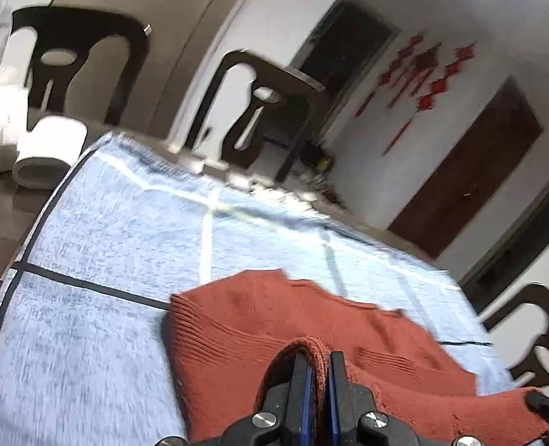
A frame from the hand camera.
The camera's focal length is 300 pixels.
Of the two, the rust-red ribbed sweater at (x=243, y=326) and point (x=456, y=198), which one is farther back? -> Point (x=456, y=198).
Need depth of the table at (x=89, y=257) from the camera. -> Approximately 0.212 meters.
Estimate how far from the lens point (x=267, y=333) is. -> Approximately 0.237 meters.
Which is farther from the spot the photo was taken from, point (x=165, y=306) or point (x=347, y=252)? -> Point (x=347, y=252).
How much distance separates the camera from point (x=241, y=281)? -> Approximately 0.271 meters.
